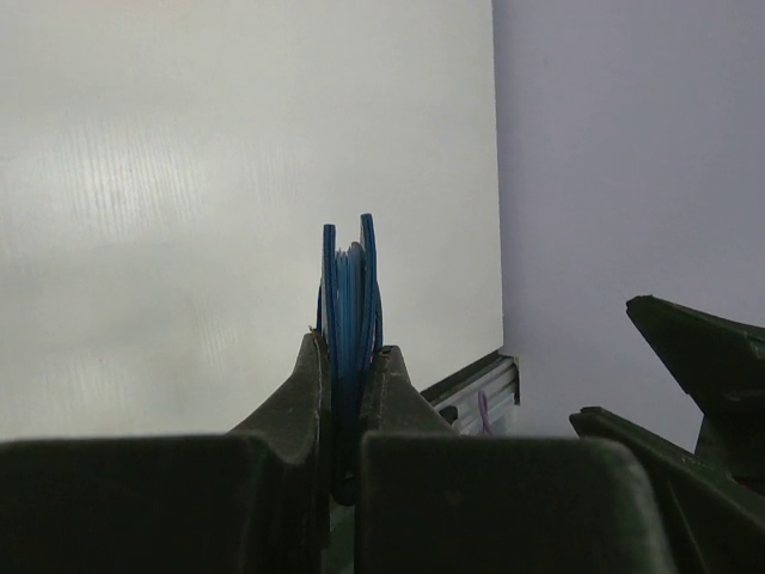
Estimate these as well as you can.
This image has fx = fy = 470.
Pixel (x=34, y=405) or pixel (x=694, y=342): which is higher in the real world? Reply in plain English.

Pixel (x=694, y=342) is higher.

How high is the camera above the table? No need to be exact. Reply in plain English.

It's 364mm up.

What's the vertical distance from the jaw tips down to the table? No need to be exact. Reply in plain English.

I'd estimate 264mm.

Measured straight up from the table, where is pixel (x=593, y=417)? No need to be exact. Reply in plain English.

It's 313mm up.

